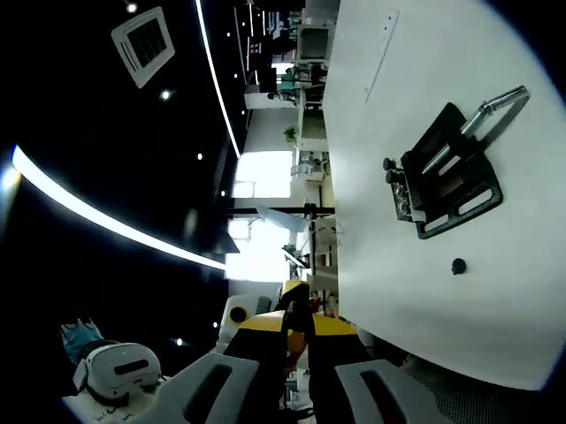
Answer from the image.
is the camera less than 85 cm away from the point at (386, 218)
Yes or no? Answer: Yes
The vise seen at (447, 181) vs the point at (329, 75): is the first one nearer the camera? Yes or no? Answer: Yes
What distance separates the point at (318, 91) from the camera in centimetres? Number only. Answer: 269.3
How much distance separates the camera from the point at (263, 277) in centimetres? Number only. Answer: 428.3
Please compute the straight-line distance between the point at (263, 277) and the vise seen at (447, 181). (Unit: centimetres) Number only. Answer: 442.0
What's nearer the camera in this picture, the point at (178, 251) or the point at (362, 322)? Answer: point at (362, 322)
